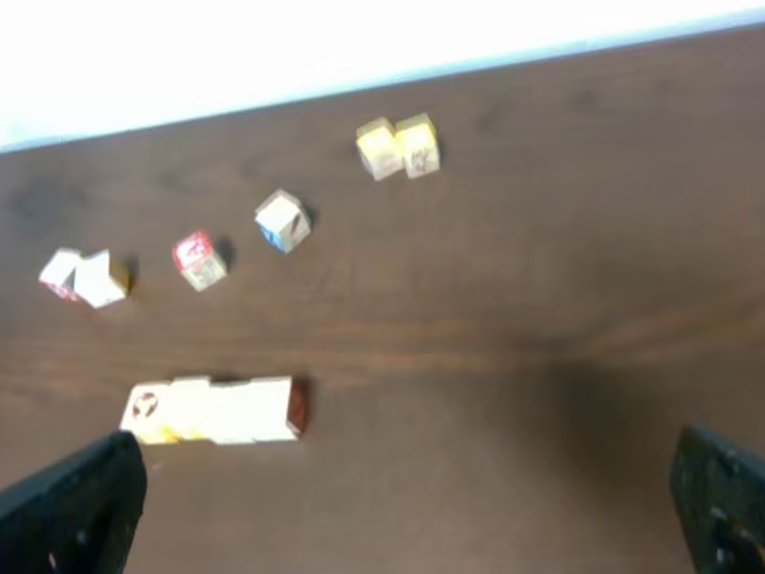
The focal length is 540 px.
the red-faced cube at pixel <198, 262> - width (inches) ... 1.3
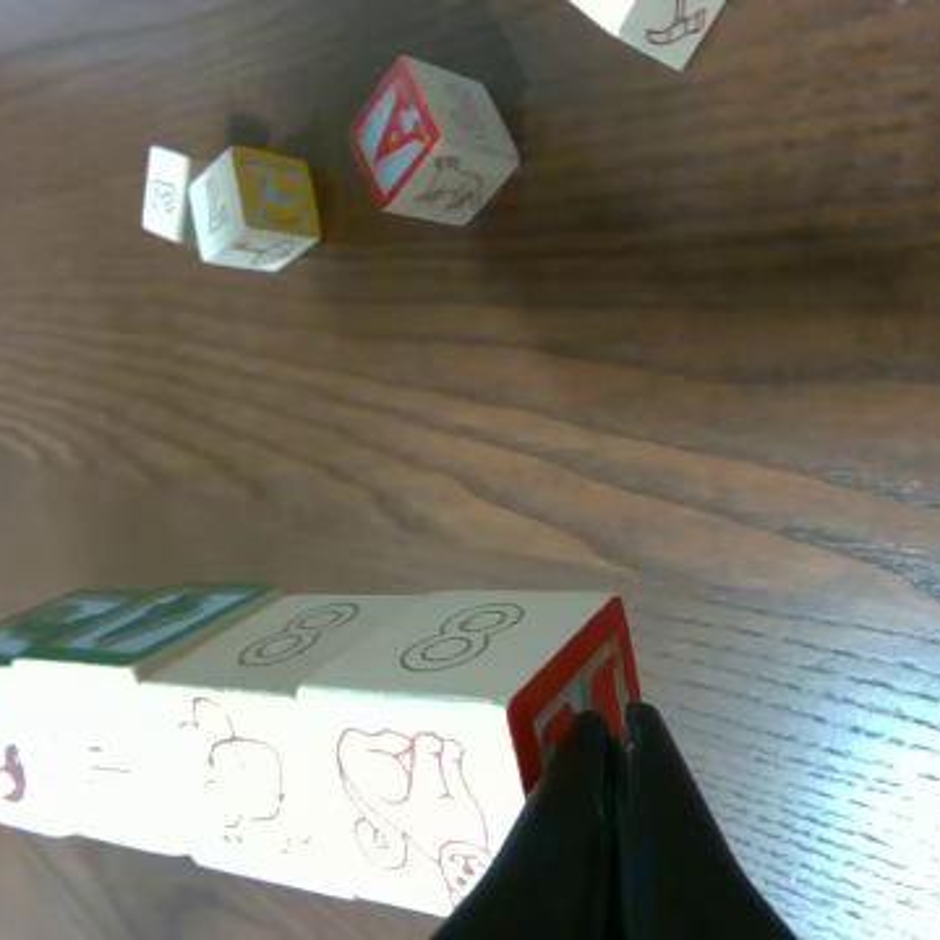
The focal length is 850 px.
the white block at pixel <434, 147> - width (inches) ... 1.6
